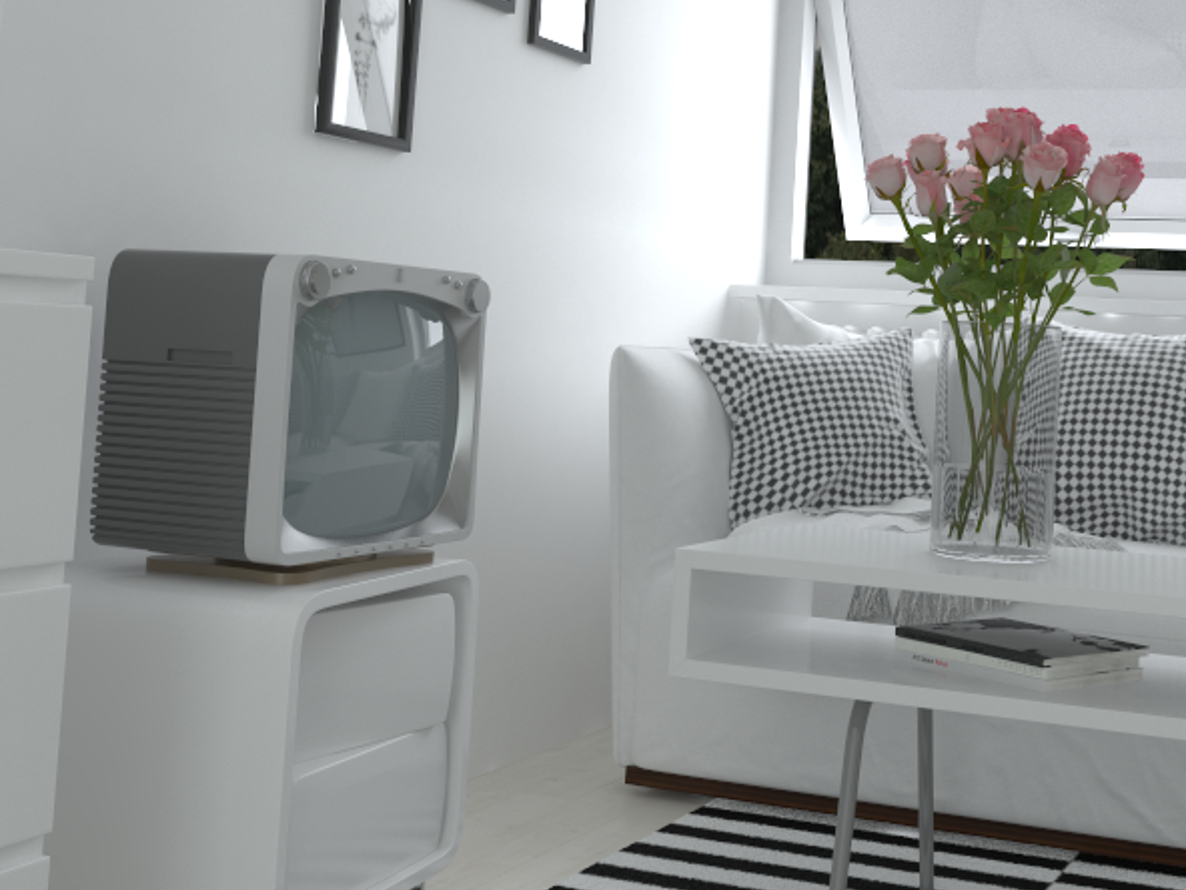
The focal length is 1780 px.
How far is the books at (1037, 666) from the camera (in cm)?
230.0
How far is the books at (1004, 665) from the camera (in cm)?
230.5
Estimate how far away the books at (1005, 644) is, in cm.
230.8
